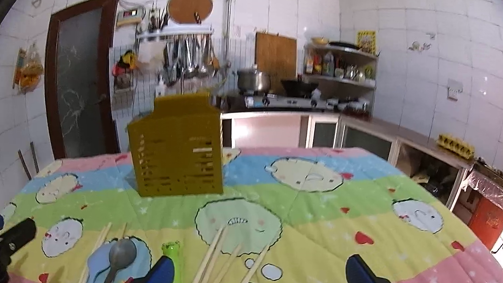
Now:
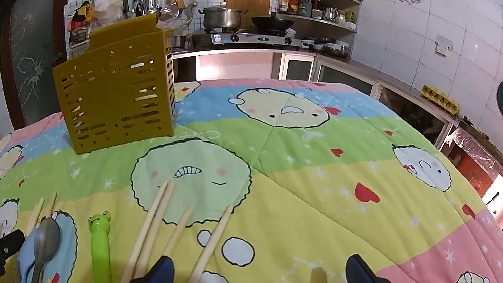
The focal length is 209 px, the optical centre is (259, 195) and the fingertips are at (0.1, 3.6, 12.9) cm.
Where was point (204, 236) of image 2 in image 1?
[250, 262]
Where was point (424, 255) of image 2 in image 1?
[408, 280]
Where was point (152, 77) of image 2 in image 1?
[209, 149]
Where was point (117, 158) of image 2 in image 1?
[181, 206]
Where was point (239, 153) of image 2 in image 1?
[274, 211]
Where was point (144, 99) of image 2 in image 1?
[202, 164]
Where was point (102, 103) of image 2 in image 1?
[168, 161]
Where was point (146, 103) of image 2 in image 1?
[203, 167]
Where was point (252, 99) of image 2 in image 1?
[283, 167]
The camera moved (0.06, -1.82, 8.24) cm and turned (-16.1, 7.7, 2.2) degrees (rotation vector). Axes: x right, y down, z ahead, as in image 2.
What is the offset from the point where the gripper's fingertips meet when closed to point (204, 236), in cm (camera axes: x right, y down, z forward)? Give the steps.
In image 1: (250, 262)
Lens distortion: too large to triangulate
Estimated depth ≈ 14.2 cm
Right of the camera = (x - centre x) * depth / focal length = (204 - 259) * 14.2 / 209 = -3.7 cm
Down from the camera = (y - centre y) * depth / focal length = (236 - 195) * 14.2 / 209 = 2.8 cm
From the fingertips = (right, down, depth) - fingertips = (-3.7, 2.8, 14.2) - (0.1, 3.6, 12.9) = (-3.8, -0.8, 1.3) cm
Is that point where the fingertips would close? maybe
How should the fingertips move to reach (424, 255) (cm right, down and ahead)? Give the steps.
In image 1: (408, 280)
Lens distortion: noticeable, but triangulation still works here
Without the rotation = (408, 280) rotated by (16.1, -7.7, -2.2) degrees = (363, 209)
Shift in x = 363 - 424 = -61 px
Pixels from centre = 363 - 259 = 104 px
Depth = (focal length * move right - pixels from centre * move ahead) / shift = (209 * 0.06 - 104 * 8.24) / (-61) = (12.54 - 856.96) / (-61) = -844.42 / (-61) = 13.8 cm
Right of the camera ≈ 14.9 cm
Down from the camera ≈ 5.5 cm
From the fingertips = (right, down, depth) - fingertips = (14.9, 5.5, 13.8) - (0.1, 3.6, 12.9) = (14.8, 1.9, 0.9) cm
Is that point where the fingertips would close? no
